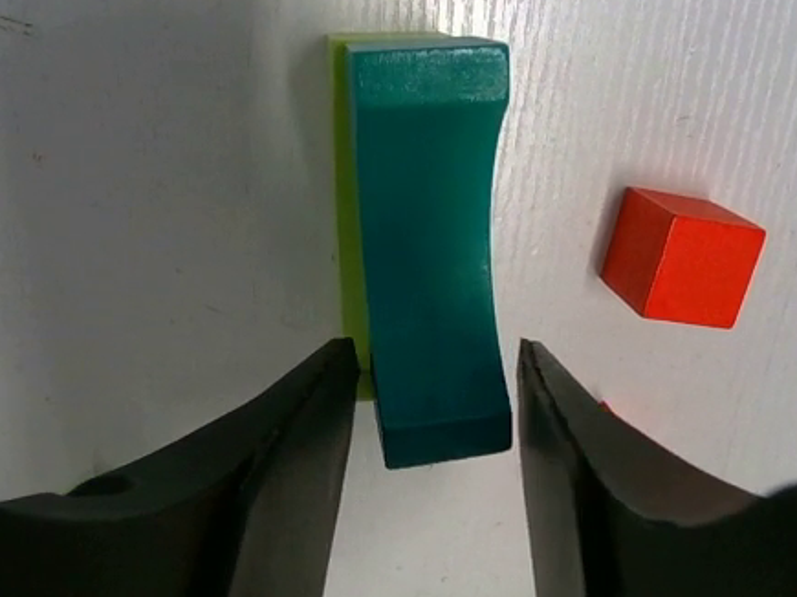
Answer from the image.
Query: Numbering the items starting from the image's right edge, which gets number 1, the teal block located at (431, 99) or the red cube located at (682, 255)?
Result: the red cube
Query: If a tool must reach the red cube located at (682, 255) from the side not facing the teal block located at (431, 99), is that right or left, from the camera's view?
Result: right
